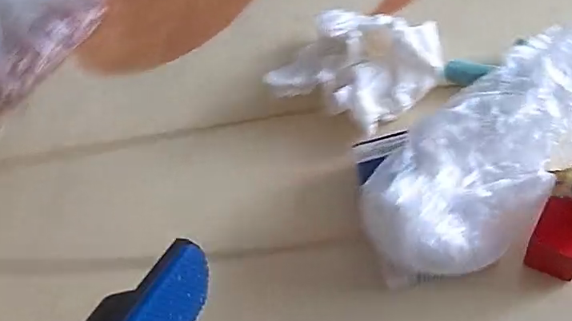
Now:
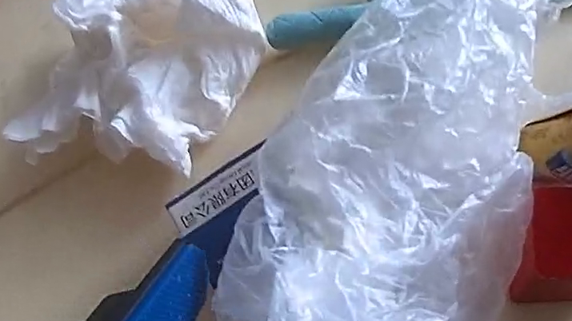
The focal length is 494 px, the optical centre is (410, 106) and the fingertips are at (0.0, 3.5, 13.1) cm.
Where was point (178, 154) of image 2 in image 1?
[369, 122]
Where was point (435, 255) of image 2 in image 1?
[475, 199]
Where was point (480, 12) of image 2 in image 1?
[544, 88]
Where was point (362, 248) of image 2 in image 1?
[442, 180]
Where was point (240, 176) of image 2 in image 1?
[399, 141]
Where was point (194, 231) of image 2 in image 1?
[363, 162]
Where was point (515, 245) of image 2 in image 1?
[527, 218]
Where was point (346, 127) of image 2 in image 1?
[457, 126]
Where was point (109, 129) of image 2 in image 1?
[332, 95]
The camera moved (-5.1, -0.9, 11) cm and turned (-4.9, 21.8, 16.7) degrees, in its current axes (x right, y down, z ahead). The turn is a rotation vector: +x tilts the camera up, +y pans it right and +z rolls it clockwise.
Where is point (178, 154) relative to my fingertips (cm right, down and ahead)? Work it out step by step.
In image 1: (369, 122)
Lens distortion: too large to triangulate
Estimated depth ≈ 15.8 cm
Right of the camera ≈ -8.1 cm
Down from the camera ≈ 1.7 cm
From the fingertips = (right, down, depth) - fingertips = (-8.1, 1.7, 15.8) - (0.0, 3.5, 13.1) = (-8.1, -1.8, 2.7) cm
Would closing now pinch that exact spot? no
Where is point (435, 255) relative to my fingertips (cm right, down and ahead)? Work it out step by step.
In image 1: (475, 199)
Lens distortion: small
Corrected for the turn = (475, 199) rotated by (4.9, -21.8, -16.7) degrees = (305, 162)
Shift in x = 305 - 435 = -130 px
Pixels from centre = 305 - 410 = -105 px
Depth = (focal length × move right - pixels from centre × move ahead) / shift = (494 × (-5.1) - (-105) × 11) / (-130) = (-2519.4 - (-1155)) / (-130) = -1364.4 / (-130) = 10.5 cm
Right of the camera = (x - centre x) × depth / focal length = (435 - 410) × 10.5 / 494 = 0.5 cm
Down from the camera = (y - centre y) × depth / focal length = (255 - 106) × 10.5 / 494 = 3.2 cm
From the fingertips = (right, down, depth) - fingertips = (0.5, 3.2, 10.5) - (0.0, 3.5, 13.1) = (0.5, -0.3, -2.6) cm
Would closing now pinch that exact spot? yes
